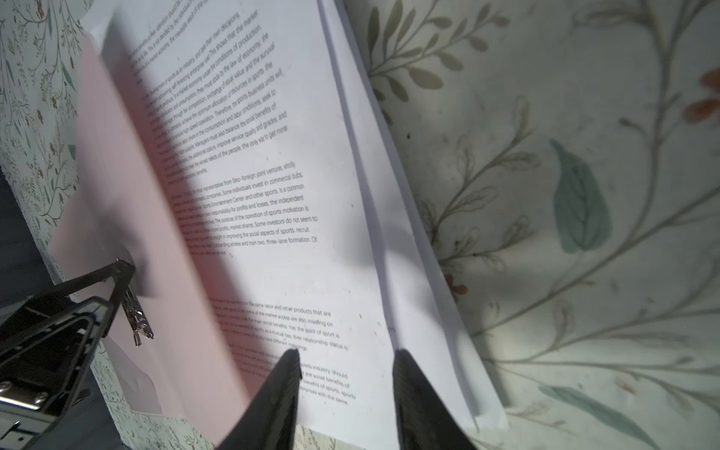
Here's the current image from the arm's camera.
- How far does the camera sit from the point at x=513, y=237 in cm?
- 9.2 centimeters or so.
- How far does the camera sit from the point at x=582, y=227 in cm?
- 8.1 centimeters or so.
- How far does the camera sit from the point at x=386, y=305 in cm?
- 12.6 centimeters or so.
